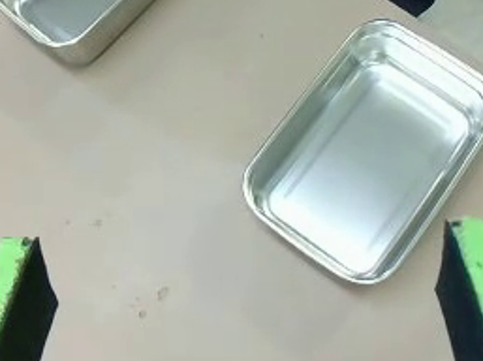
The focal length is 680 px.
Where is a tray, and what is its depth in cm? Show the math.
Position in the image: (350, 179)
Opposite edges: (302, 98), (442, 200)
Size in pixels = √((442 − 302)² + (200 − 98)²) = 173 px
Real size ≈ 13.6 cm
Depth = focal length × real size / size in pixels = 680 × 13.6 / 173 = 53.5 cm
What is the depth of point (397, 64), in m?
0.537
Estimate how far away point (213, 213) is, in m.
0.523
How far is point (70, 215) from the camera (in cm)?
53.3
